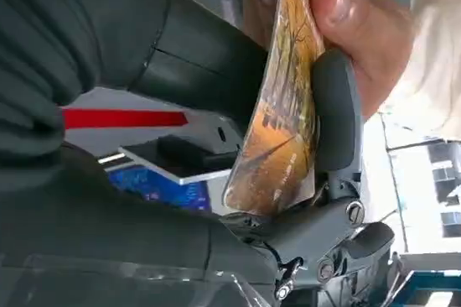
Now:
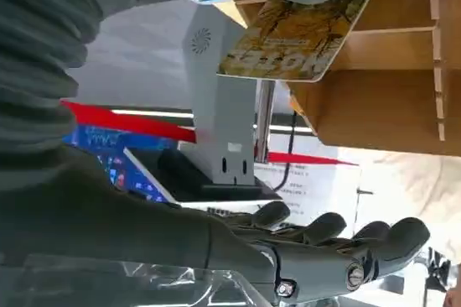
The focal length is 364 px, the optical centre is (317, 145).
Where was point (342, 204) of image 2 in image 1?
[376, 166]
